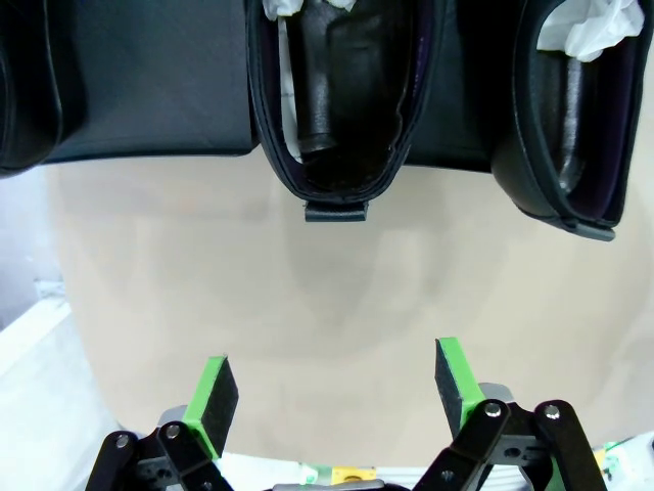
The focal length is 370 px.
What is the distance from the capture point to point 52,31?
160 mm

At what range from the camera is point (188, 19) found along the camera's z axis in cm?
17.6

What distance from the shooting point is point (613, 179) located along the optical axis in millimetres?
134

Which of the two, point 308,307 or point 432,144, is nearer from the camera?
point 432,144

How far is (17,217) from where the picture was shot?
1.364 metres

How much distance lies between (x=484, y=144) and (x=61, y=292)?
1904 millimetres

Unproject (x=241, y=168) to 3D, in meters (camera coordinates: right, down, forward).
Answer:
(-0.070, -0.067, 0.290)

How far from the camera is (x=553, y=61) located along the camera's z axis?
0.151 m

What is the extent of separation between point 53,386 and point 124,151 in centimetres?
133.9

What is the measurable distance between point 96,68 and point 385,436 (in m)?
0.449

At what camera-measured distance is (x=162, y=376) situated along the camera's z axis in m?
0.380

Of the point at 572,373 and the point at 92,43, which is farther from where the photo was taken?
the point at 572,373

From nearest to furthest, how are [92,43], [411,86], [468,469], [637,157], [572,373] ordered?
[468,469], [411,86], [92,43], [637,157], [572,373]

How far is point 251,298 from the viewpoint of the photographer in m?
0.332

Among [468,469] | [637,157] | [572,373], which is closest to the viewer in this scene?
[468,469]

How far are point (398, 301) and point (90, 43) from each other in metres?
0.320

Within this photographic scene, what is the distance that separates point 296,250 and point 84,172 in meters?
0.221

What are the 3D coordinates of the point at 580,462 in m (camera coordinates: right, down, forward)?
(0.060, 0.050, 0.063)

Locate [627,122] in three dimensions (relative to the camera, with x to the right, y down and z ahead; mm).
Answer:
(139, -60, 124)

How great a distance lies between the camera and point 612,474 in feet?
1.762

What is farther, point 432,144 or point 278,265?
point 278,265

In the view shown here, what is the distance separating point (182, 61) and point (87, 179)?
7.26 inches

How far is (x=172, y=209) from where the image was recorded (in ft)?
1.003
